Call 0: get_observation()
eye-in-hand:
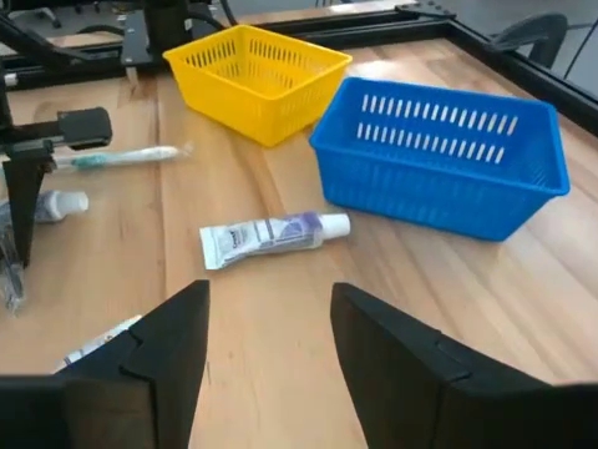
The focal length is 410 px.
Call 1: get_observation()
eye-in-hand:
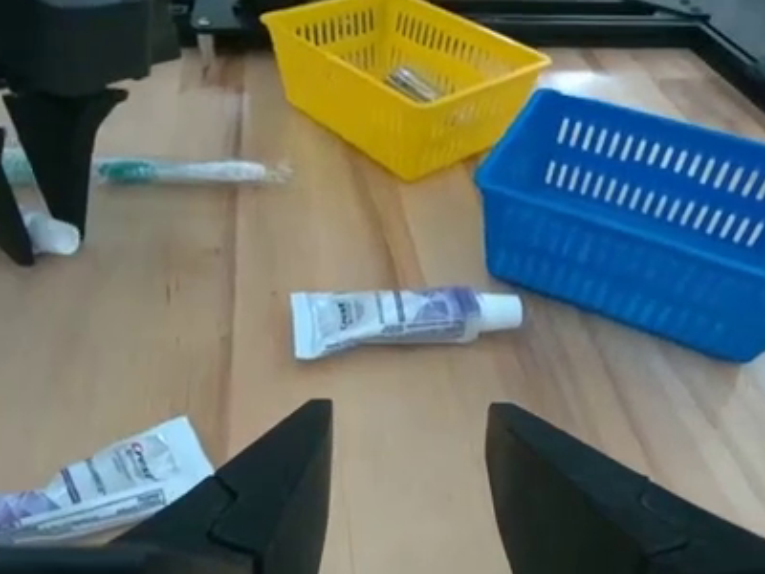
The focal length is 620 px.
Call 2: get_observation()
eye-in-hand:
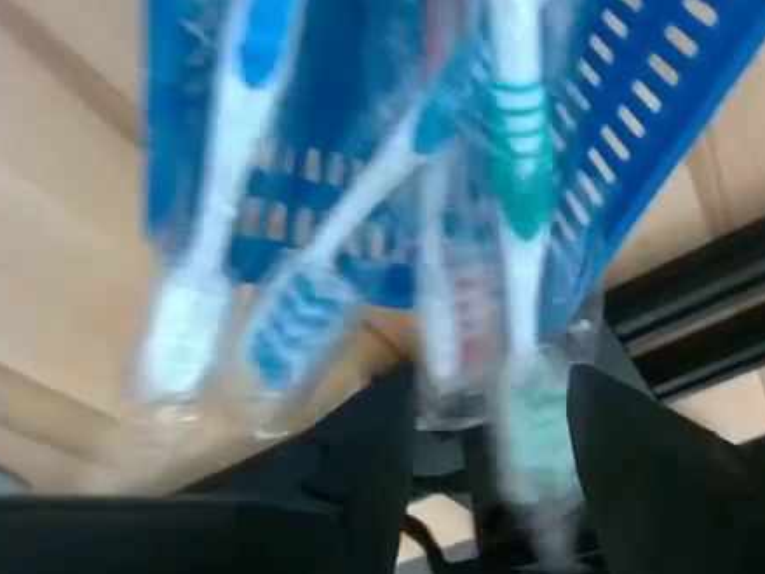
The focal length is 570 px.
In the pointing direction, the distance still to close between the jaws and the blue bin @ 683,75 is 42 millimetres.
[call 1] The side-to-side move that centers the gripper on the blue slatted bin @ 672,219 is 158 millimetres to the right.
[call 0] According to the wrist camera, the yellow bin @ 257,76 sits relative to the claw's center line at 52 millimetres up.
